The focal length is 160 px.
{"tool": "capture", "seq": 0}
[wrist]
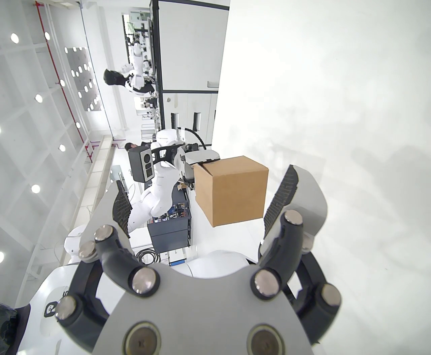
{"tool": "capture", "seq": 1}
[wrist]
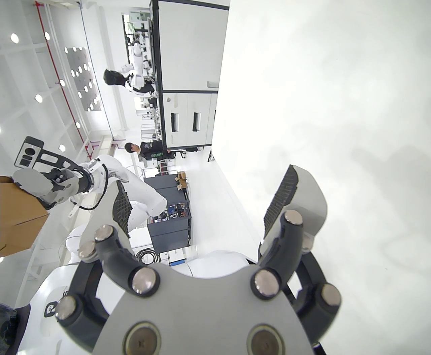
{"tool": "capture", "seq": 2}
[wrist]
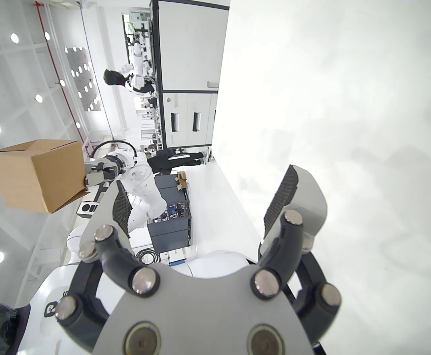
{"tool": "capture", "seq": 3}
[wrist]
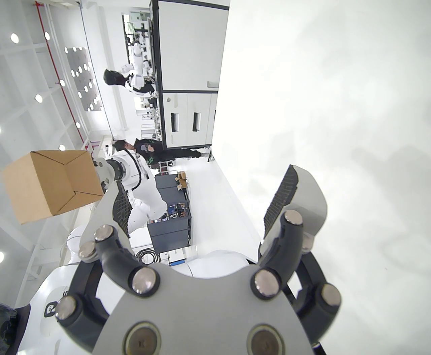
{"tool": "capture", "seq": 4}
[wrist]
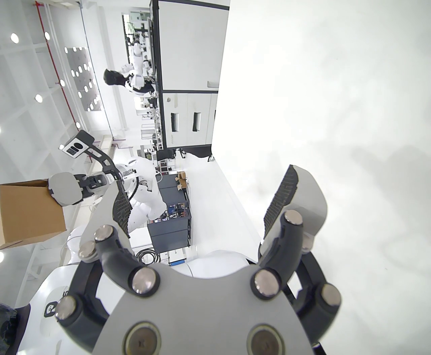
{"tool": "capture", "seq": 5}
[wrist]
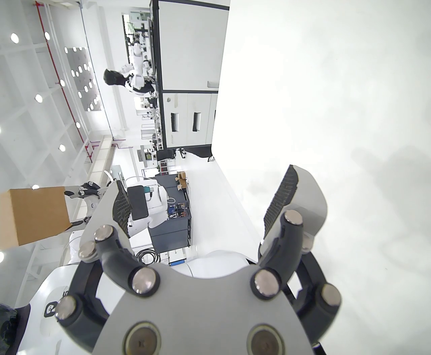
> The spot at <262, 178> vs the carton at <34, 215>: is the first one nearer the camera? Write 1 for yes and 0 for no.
0
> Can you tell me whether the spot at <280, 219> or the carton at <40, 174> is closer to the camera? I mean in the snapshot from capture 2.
the spot at <280, 219>
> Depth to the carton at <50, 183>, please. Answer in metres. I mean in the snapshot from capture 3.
0.19 meters
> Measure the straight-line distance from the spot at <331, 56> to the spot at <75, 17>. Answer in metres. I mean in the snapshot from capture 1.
6.84 meters
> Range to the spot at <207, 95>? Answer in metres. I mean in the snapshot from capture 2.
0.87 meters
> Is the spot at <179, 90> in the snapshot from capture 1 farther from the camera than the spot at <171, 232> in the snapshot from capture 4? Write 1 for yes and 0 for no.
0
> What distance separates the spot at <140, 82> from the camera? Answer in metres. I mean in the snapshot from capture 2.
1.83 meters
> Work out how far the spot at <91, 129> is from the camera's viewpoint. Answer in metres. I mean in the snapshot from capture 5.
5.86 meters
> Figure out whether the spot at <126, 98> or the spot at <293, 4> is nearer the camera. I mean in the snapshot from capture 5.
the spot at <293, 4>
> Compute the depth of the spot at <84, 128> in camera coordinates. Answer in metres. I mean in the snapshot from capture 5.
5.59 meters
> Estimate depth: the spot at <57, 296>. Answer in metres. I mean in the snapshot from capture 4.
0.33 meters
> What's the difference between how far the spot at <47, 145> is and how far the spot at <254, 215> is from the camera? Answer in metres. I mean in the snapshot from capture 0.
3.82 meters
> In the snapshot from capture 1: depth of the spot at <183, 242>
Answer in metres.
4.19 meters
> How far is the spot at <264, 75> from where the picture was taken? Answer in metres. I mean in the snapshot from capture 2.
0.37 meters
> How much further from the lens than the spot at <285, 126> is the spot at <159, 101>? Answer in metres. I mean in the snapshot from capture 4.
0.50 meters
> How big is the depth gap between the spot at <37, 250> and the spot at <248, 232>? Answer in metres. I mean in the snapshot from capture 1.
1.63 meters
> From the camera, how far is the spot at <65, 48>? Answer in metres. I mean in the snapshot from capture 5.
4.41 meters
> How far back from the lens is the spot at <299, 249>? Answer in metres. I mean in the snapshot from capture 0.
0.06 meters
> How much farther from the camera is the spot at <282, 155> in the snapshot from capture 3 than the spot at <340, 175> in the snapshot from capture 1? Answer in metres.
0.12 meters
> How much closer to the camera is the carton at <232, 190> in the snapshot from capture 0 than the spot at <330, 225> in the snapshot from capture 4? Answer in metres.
0.05 meters
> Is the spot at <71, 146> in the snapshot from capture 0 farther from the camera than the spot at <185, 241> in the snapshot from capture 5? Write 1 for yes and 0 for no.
1
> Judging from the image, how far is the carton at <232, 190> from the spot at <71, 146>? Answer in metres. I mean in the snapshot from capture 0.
6.35 meters
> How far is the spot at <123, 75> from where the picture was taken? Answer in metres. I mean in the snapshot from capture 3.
2.09 meters
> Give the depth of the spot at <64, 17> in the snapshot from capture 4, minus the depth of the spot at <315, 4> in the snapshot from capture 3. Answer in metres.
3.73 meters
